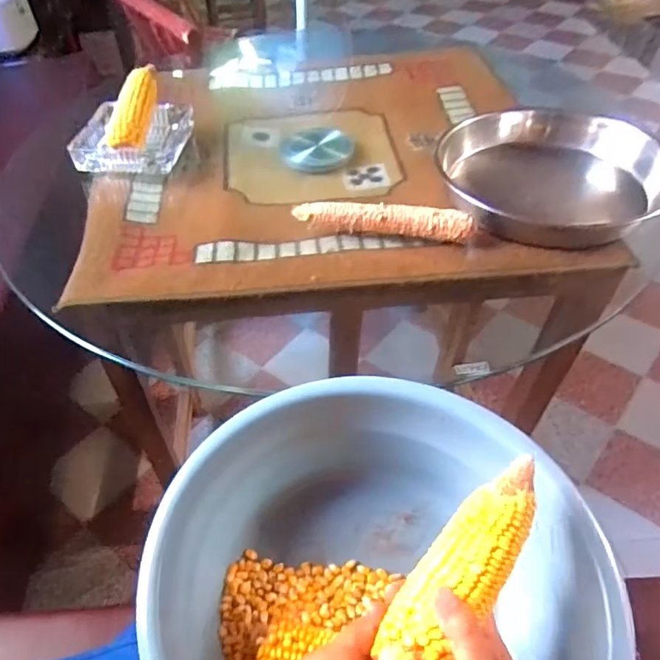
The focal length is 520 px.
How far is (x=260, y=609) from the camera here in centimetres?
44.3

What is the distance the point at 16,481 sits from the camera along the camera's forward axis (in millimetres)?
874

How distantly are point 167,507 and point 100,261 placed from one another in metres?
0.357

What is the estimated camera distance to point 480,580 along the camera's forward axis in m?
0.319

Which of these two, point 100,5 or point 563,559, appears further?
point 100,5

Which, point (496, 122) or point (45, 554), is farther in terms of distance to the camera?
point (45, 554)

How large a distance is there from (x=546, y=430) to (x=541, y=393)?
445 millimetres

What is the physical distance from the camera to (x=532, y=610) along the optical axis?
449 mm

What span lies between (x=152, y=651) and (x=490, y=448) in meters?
0.316

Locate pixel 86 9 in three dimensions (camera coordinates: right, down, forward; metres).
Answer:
(-0.909, -1.163, 2.003)

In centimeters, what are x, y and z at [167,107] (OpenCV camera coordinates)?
(-25.3, -33.3, 82.3)

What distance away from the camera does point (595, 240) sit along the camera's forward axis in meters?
0.660

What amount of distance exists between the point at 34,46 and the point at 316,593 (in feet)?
5.851

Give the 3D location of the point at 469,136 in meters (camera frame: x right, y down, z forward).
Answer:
(0.175, -0.243, 0.732)

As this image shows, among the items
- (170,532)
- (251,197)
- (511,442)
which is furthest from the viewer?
(251,197)

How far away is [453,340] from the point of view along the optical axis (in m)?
1.165

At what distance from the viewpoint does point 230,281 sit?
602 mm

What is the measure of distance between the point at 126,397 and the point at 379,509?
1.267 feet

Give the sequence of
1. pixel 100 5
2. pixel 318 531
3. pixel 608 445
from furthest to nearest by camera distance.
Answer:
pixel 100 5
pixel 608 445
pixel 318 531

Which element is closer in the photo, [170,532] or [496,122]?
[170,532]

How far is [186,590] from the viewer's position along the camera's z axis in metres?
0.395

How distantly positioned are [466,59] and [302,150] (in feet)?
1.352

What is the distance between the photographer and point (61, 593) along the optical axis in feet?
2.990
